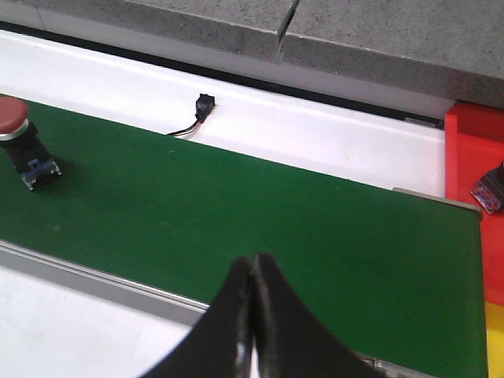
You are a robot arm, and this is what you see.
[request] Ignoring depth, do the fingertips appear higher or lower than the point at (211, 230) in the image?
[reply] lower
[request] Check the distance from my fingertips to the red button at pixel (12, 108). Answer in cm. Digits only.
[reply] 27.3
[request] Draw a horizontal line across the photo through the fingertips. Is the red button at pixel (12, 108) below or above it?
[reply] above
